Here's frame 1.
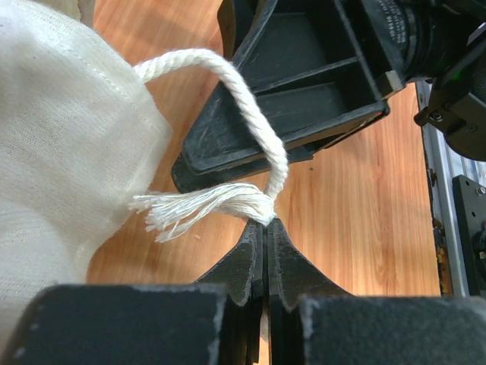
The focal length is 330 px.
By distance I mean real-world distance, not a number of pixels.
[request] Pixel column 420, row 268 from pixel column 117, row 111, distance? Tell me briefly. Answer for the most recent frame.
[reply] Around 28.6 cm.
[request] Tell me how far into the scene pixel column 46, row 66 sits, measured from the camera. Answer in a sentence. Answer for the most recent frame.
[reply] Pixel column 46, row 66 sits about 8.5 cm away.
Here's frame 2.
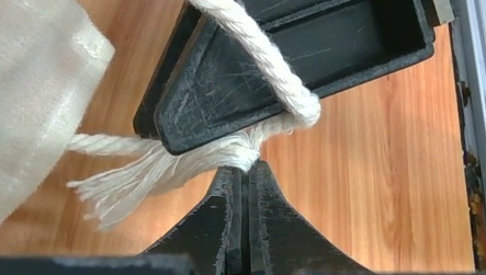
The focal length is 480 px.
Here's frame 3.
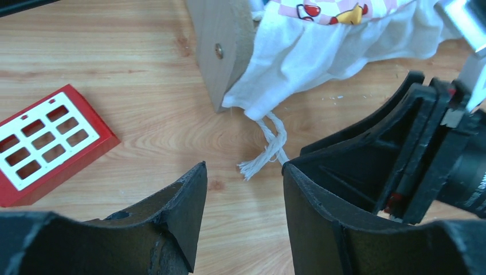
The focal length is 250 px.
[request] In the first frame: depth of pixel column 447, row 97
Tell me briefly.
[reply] Maybe 19.4 cm.
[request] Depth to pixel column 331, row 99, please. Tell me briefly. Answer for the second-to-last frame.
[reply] About 29.2 cm.
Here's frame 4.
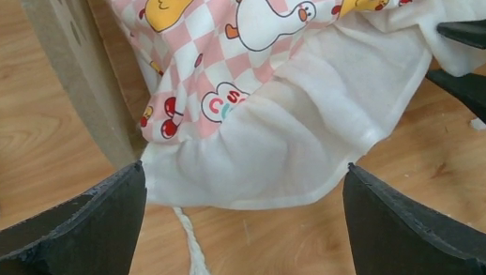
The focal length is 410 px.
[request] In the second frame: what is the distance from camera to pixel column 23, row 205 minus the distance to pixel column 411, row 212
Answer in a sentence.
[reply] I'd say -10.9 cm.
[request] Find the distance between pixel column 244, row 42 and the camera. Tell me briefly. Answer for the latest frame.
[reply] Somewhere near 26.0 cm.
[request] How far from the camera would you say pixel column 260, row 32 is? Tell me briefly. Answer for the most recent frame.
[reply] Looks like 26.0 cm.
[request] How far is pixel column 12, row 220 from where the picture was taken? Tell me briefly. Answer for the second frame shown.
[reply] 18.3 cm, roughly.
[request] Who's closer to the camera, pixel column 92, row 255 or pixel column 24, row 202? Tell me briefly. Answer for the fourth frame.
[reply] Pixel column 92, row 255, by the look of it.
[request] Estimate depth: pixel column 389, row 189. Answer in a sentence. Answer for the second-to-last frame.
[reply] Its depth is about 15.6 cm.
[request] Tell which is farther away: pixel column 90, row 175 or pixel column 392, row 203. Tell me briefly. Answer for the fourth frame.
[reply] Farther: pixel column 90, row 175
